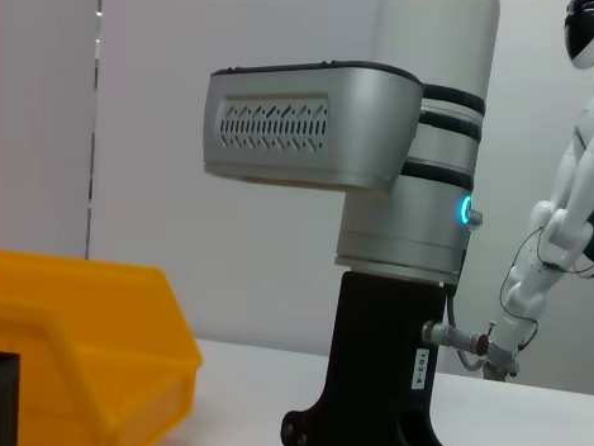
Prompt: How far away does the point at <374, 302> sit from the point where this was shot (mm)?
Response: Approximately 345 millimeters.

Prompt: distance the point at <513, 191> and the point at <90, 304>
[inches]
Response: Approximately 79.3 inches.

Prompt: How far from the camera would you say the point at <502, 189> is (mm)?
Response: Approximately 2380 millimeters.

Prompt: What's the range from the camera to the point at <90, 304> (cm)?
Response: Approximately 53.5 centimeters.

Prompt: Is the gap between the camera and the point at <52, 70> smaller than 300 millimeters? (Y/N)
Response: N.

